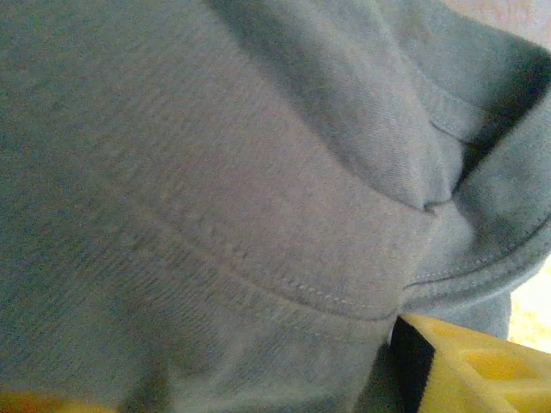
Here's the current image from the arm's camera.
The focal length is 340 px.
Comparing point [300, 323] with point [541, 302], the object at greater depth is point [541, 302].
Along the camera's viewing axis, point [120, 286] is 2.5 inches out.
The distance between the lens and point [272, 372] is 2.9 inches.
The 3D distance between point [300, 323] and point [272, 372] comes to 0.5 inches.
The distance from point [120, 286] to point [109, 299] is 0.1 inches.
